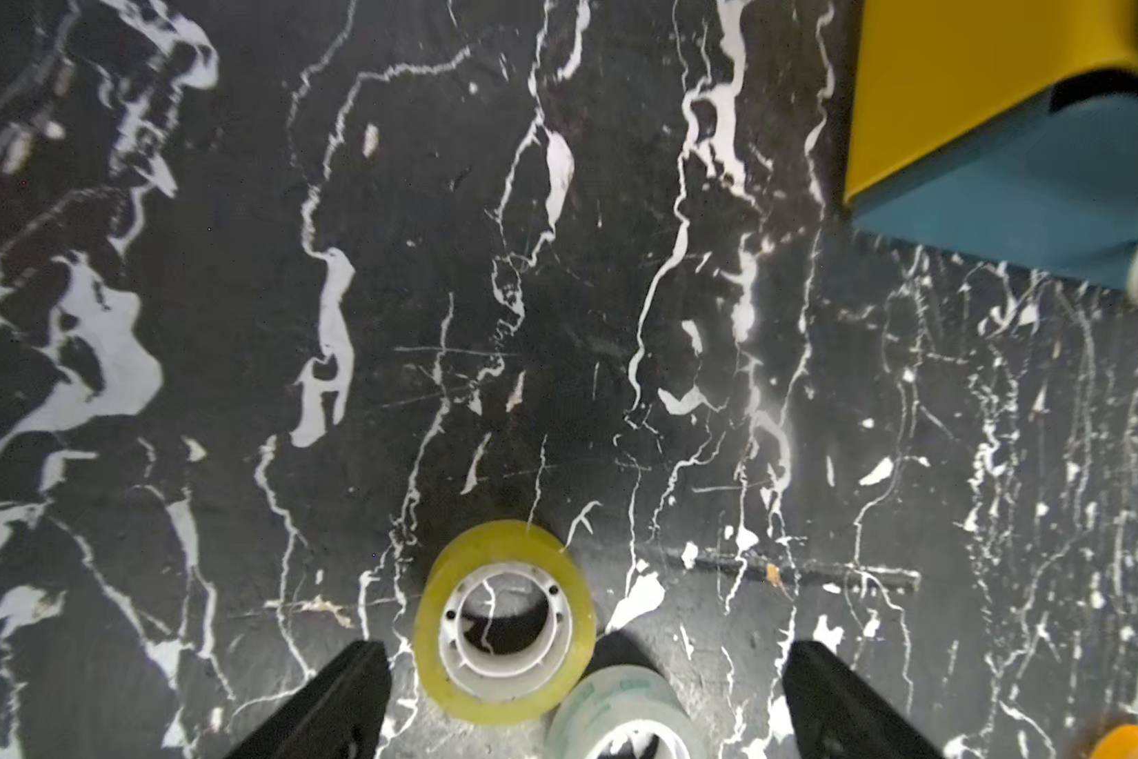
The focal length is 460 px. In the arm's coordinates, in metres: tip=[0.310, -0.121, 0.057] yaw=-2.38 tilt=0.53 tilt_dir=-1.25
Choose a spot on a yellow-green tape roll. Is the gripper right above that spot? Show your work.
Yellow-green tape roll: at (502, 546)
Where the gripper would land: (562, 602)
Gap right in the picture ≈ -0.016 m
Gap up in the picture ≈ 0.015 m
Picture right, in the arm's axes = (cos(yaw), sin(yaw)) = (cos(-2.38), sin(-2.38)) = (-0.724, -0.690)
Picture up, in the arm's axes = (-sin(yaw), cos(yaw)) = (0.690, -0.724)
Move = gap right · picture right + gap up · picture up = -0.016 · (-0.724, -0.690) + 0.015 · (0.690, -0.724) = (0.022, 0.000) m
Target = tip + move = (0.310, -0.121) + (0.022, 0.000) = (0.332, -0.121) m
Length of the move = √(0.022² + 0.000²) = 0.022 m
Lined up (within 0.02 m)? 0.022 ≥ 0.02, so no
